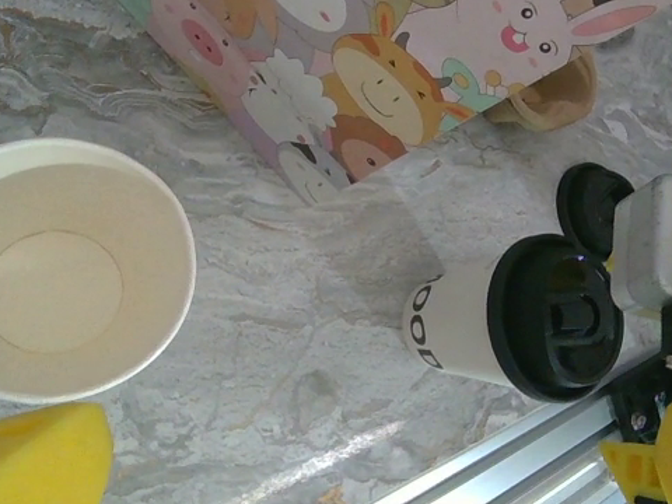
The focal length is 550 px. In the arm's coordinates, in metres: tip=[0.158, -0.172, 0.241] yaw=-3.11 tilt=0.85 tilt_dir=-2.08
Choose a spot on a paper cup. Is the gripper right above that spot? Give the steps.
Paper cup: at (58, 265)
Spot straight below the gripper: (158, 388)
Gap right in the image ≈ -0.054 m
Gap up in the image ≈ 0.060 m
Image right, in the arm's axes = (cos(yaw), sin(yaw)) = (cos(-3.11), sin(-3.11)) = (-1.000, -0.032)
Image up, in the arm's axes = (-sin(yaw), cos(yaw)) = (0.032, -1.000)
Move = gap right × image right + gap up × image up = -0.054 × (-1.000, -0.032) + 0.060 × (0.032, -1.000) = (0.056, -0.058) m
Goal = tip + move = (0.158, -0.172) + (0.056, -0.058) = (0.214, -0.230) m
Distance to move = √(0.056² + (-0.058)²) = 0.081 m
Lined up (within 0.02 m)? 0.081 ≥ 0.02, so no
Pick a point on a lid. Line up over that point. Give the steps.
Lid: at (553, 317)
Spot straight below the gripper: (158, 388)
Gap right in the image ≈ 0.160 m
Gap up in the image ≈ 0.036 m
Image right, in the arm's axes = (cos(yaw), sin(yaw)) = (cos(-3.11), sin(-3.11)) = (-1.000, -0.032)
Image up, in the arm's axes = (-sin(yaw), cos(yaw)) = (0.032, -1.000)
Move = gap right × image right + gap up × image up = 0.160 × (-1.000, -0.032) + 0.036 × (0.032, -1.000) = (-0.159, -0.041) m
Goal = tip + move = (0.158, -0.172) + (-0.159, -0.041) = (-0.001, -0.213) m
Distance to move = √((-0.159)² + (-0.041)²) = 0.164 m
Lined up before the move (within 0.02 m)? 0.164 ≥ 0.02, so no
